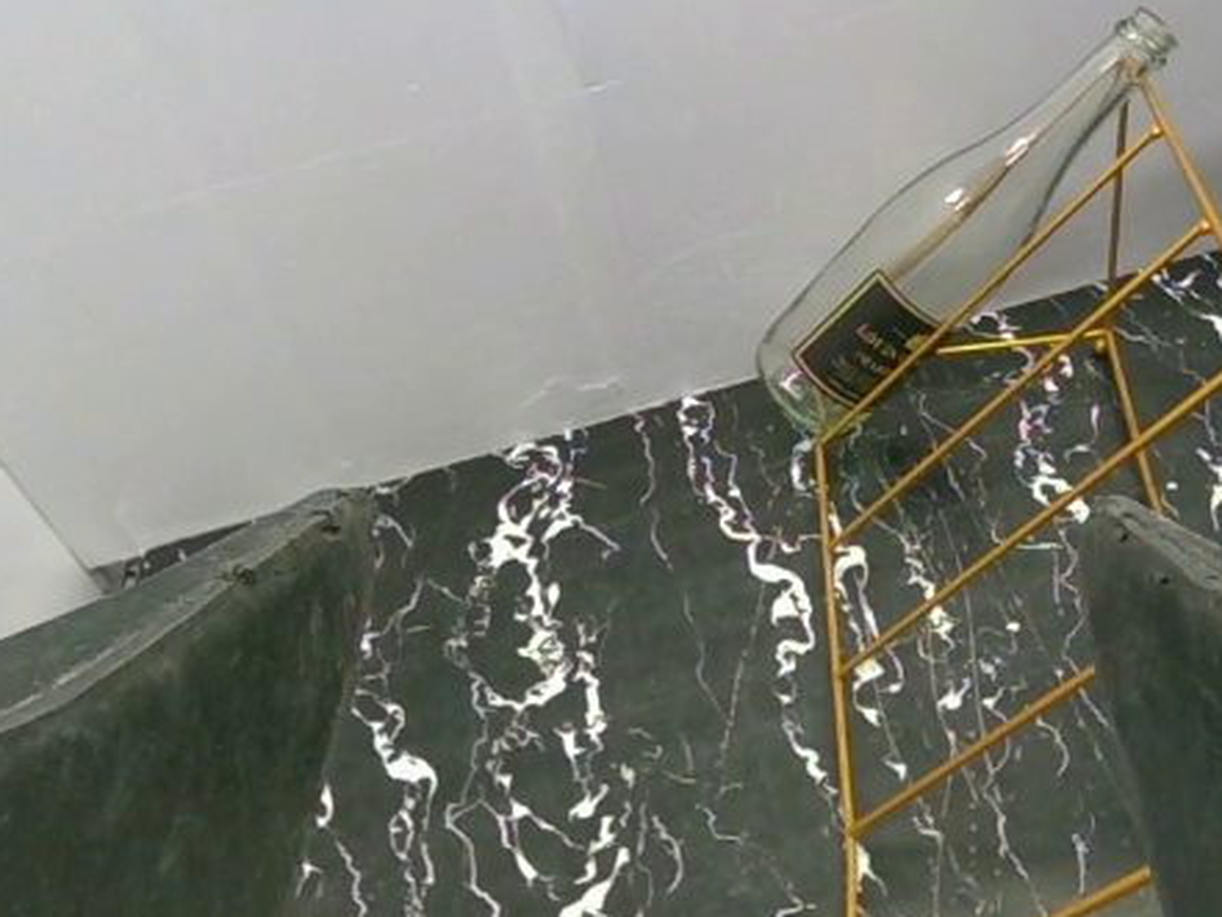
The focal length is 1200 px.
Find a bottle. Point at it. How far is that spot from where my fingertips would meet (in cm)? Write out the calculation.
Where the fingertips would meet: at (721, 523), depth ≈ 14.9 cm
Bottle: at (937, 242), depth ≈ 66.3 cm
Forward = object depth − fingertip depth = 66.3 − 14.9 = 51.4 cm
Right of the fingertips ≈ 11.2 cm
Down from the fingertips ≈ -9.4 cm
Straight-line distance = √(forward² + right² + down²) = √(51.4² + 11.2² + (-9.4)²) = 53.4 cm
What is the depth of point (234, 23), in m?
0.62
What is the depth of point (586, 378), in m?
0.80
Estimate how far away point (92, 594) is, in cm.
79.3
